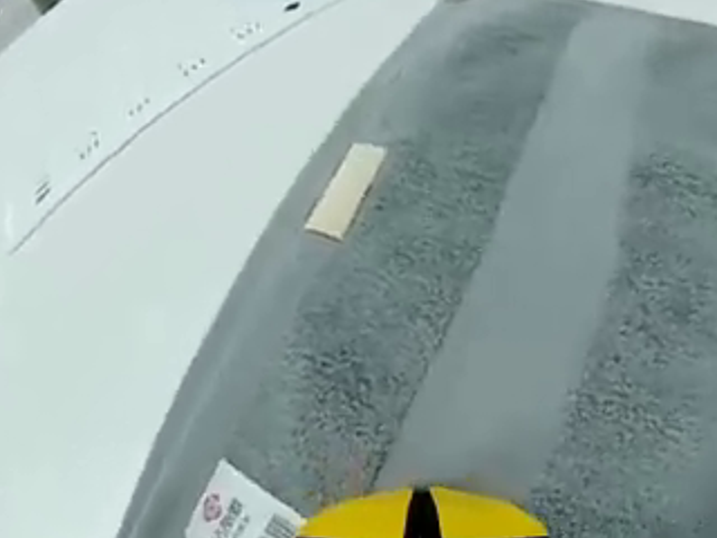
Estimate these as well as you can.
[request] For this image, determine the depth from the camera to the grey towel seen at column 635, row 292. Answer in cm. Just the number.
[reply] 12.4
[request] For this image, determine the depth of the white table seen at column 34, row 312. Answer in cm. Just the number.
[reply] 20.7
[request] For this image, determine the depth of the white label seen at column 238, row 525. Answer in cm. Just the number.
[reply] 12.0
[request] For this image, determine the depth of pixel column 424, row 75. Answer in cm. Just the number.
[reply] 19.7
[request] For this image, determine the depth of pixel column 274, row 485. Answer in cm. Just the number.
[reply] 12.4
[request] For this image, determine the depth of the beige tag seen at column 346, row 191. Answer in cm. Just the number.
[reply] 17.3
